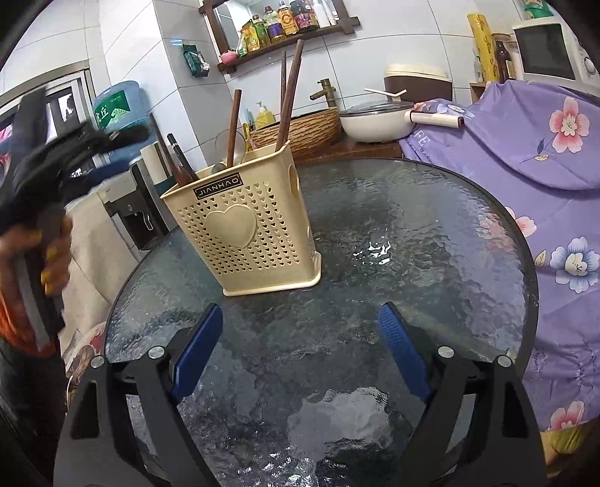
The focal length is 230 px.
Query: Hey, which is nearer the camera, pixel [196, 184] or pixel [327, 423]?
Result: pixel [327, 423]
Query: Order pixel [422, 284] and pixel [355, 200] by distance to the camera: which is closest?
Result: pixel [422, 284]
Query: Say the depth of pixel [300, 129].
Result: 747mm
